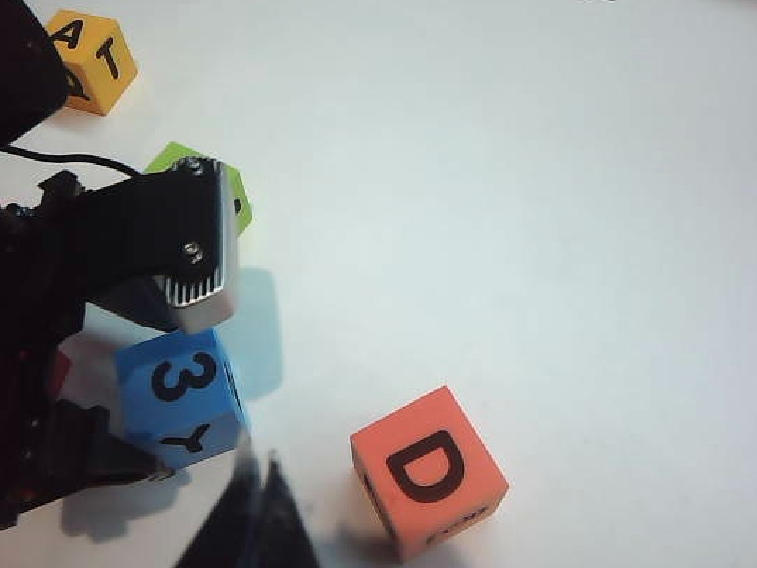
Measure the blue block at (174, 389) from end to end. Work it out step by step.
Real size ≈ 6.5 cm
Opposite edges: (159, 338), (195, 461)
Apparent size = √((195 − 159)² + (461 − 338)²) = 128 px
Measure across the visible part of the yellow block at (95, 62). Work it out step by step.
Real size ≈ 7.3 cm
Opposite edges: (82, 13), (108, 111)
Apparent size = √((108 − 82)² + (111 − 13)²) = 101 px
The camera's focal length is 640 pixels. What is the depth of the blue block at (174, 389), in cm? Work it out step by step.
Depth = focal length × real size / apparent size = 640 × 6.5 / 128 = 32.5 cm
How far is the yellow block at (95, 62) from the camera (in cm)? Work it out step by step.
Depth = focal length × real size / apparent size = 640 × 7.3 / 101 = 46.3 cm
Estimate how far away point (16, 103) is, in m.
0.182
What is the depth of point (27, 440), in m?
0.222
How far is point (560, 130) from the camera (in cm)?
44.4
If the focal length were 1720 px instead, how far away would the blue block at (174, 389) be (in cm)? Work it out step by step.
Depth = focal length × real size / apparent size = 1720 × 6.5 / 128 = 87.3 cm
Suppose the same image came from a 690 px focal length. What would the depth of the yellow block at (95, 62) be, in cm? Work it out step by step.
Depth = focal length × real size / apparent size = 690 × 7.3 / 101 = 49.9 cm
